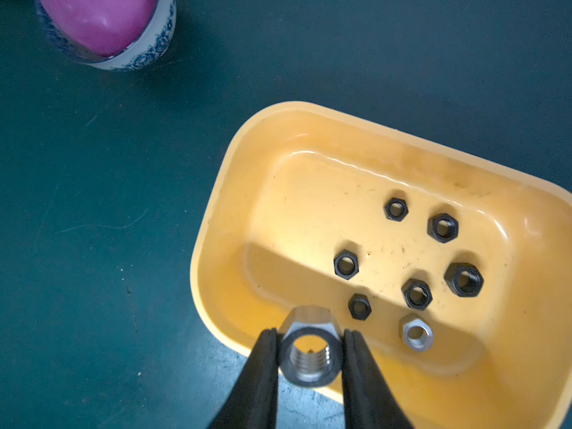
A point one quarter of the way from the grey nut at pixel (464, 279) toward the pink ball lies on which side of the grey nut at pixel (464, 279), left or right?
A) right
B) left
B)
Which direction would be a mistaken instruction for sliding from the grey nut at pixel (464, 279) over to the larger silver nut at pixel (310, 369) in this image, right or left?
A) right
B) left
A)
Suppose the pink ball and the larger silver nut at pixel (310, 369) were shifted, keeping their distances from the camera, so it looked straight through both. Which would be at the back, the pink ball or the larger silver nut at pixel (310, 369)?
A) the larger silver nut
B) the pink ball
B)
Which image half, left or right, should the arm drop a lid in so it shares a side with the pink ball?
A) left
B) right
A)
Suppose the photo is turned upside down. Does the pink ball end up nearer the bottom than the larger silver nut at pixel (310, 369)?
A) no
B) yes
B)
